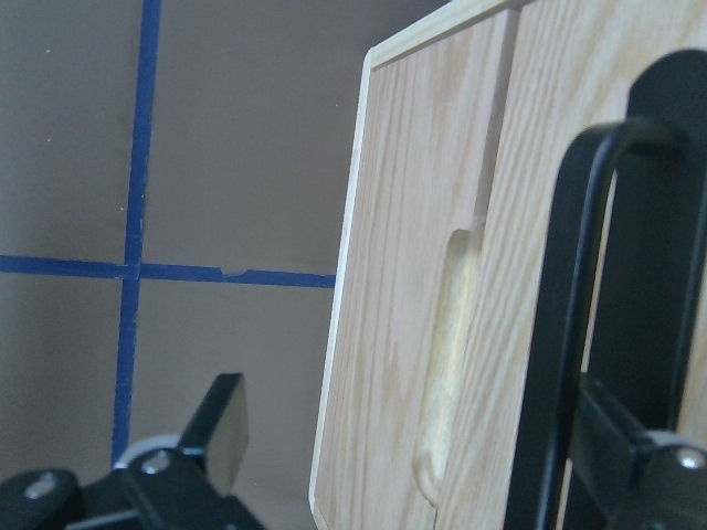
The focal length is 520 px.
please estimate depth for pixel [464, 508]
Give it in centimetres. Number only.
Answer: 21.1
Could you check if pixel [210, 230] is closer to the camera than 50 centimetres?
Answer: yes
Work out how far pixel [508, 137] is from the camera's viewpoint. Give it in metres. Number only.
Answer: 0.200
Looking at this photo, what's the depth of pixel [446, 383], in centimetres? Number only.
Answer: 23.5
